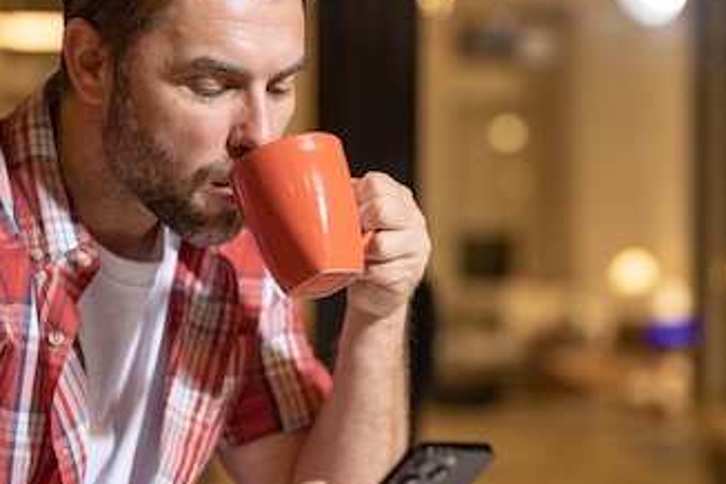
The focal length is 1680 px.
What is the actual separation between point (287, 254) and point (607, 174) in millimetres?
2627

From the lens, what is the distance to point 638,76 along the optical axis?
3566 millimetres

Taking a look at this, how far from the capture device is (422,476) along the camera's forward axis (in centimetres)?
84

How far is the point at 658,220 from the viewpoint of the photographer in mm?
3671

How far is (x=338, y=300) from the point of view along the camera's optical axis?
2626mm

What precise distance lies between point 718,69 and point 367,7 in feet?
3.91

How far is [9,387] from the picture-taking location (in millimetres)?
1090

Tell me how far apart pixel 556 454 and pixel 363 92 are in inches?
47.4

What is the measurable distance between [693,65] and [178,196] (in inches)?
105

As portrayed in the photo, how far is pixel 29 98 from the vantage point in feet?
4.01

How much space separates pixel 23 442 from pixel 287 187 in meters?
0.25

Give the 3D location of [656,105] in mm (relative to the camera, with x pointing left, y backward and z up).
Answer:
(-630, -3642, 294)

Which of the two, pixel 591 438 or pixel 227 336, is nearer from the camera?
pixel 227 336

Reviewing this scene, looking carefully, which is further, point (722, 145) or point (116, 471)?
point (722, 145)

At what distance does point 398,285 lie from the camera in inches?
47.3

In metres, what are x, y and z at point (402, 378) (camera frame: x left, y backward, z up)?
(-0.03, -1.30, -0.11)

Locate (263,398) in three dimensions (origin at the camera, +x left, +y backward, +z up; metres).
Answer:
(0.08, -1.33, -0.12)

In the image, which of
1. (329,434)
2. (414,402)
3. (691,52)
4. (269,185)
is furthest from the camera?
(691,52)

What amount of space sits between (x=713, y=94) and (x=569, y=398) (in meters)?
0.76

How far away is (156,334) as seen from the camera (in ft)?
4.15

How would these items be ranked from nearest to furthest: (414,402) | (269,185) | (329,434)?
(269,185), (329,434), (414,402)

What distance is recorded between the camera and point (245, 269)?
4.35 ft

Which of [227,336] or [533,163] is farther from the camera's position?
[533,163]
